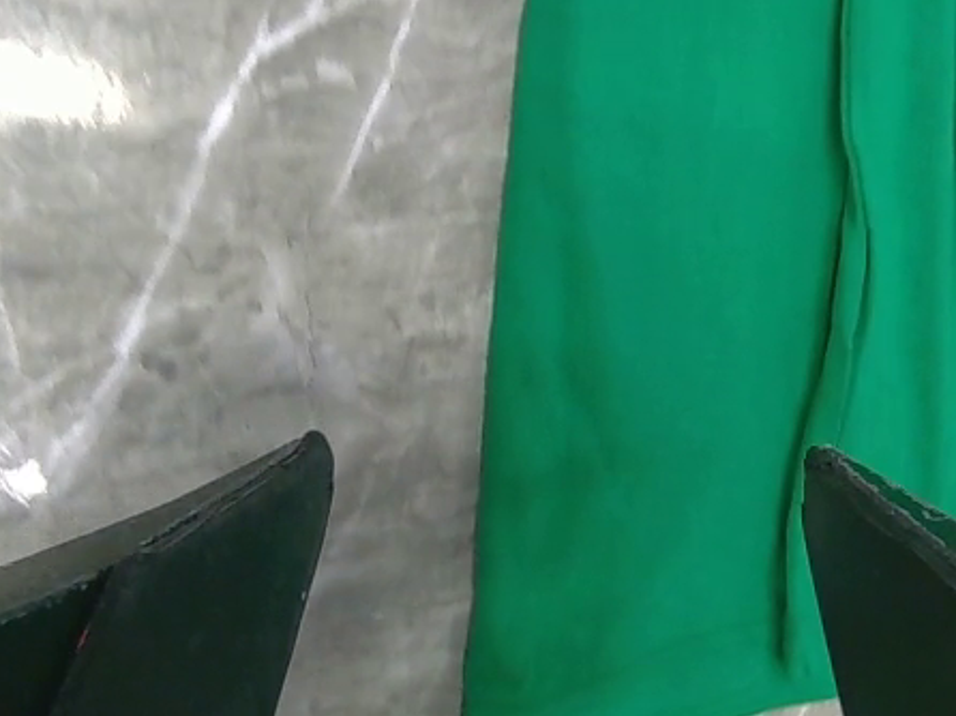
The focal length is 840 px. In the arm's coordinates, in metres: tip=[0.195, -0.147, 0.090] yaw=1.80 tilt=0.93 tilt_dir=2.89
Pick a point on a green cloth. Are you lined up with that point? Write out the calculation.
Green cloth: at (779, 39)
Where the gripper would land if it went straight down: (411, 403)
Error right in the picture ~ 0.114 m
Error up in the picture ~ 0.108 m
Picture right, in the arm's axes = (cos(yaw), sin(yaw)) = (cos(1.80), sin(1.80)) = (-0.227, 0.974)
Picture up, in the arm's axes = (-sin(yaw), cos(yaw)) = (-0.974, -0.227)
Move = error right * picture right + error up * picture up = 0.114 * (-0.227, 0.974) + 0.108 * (-0.974, -0.227) = (-0.131, 0.087) m
Goal = tip + move = (0.195, -0.147) + (-0.131, 0.087) = (0.064, -0.060) m
Length of the move = sqrt((-0.131)**2 + 0.087**2) = 0.157 m
Lined up (within 0.02 m)? 0.157 >= 0.02, so no
